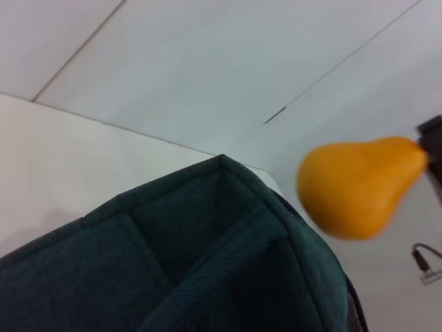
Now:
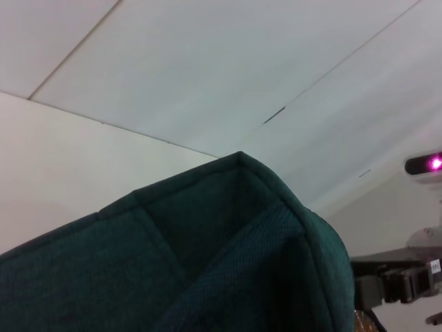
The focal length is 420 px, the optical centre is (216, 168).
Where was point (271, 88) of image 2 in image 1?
[271, 88]
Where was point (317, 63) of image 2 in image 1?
[316, 64]
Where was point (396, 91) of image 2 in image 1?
[398, 91]
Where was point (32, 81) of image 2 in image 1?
[35, 84]
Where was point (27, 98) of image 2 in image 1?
[31, 100]
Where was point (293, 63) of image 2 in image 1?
[292, 64]
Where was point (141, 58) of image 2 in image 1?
[141, 61]
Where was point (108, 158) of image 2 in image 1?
[110, 157]
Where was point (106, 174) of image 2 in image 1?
[107, 174]
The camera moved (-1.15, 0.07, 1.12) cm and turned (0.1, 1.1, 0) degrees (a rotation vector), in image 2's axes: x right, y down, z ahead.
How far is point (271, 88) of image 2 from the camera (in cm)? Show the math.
In image 1: (271, 88)
Lens distortion: small
Corrected for the turn = (271, 88) rotated by (-0.1, -1.1, 0) degrees = (263, 89)
Disparity in x = 263 − 271 = -8 px, too small to triangulate
Depth by eye ≈ 61.7 cm
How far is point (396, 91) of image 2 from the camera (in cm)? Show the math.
In image 1: (398, 91)
Lens distortion: small
Corrected for the turn = (398, 91) rotated by (-0.1, -1.1, 0) degrees = (388, 92)
Disparity in x = 388 − 396 = -8 px, too small to triangulate
Depth by eye ≈ 87.3 cm
